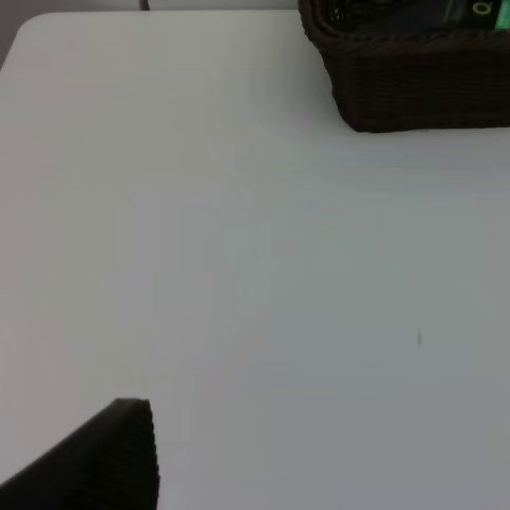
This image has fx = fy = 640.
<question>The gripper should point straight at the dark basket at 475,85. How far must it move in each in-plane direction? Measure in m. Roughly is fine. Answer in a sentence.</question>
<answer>You'd go 0.10 meters right and 0.00 meters up.</answer>
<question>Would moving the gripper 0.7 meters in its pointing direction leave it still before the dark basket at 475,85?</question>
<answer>No.</answer>
